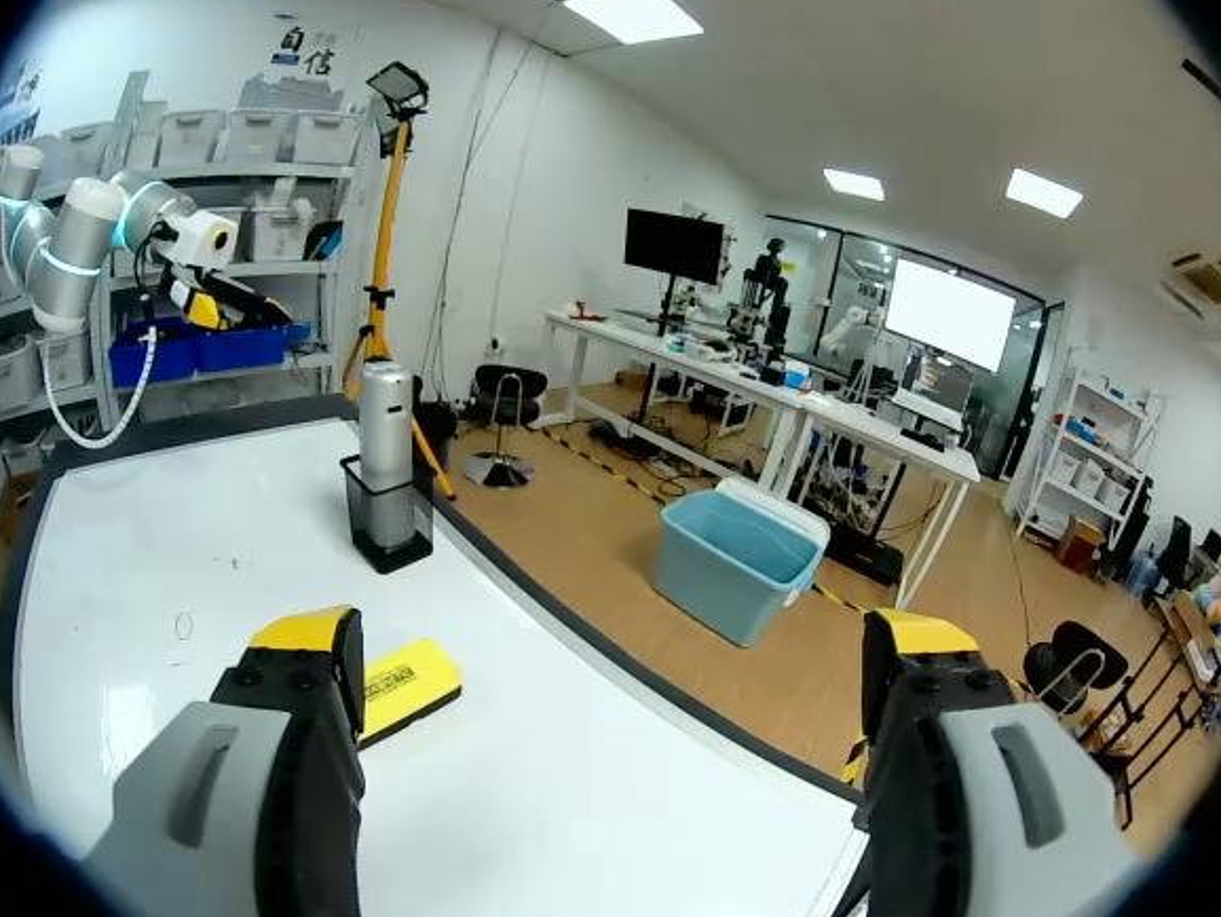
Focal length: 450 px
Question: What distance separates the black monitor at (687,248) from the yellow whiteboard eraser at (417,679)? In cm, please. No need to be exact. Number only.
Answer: 244

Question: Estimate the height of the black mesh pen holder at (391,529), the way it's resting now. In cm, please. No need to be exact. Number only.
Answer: 9

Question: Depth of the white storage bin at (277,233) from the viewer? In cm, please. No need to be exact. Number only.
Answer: 131

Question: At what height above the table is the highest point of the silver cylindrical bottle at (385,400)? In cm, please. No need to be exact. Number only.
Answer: 19

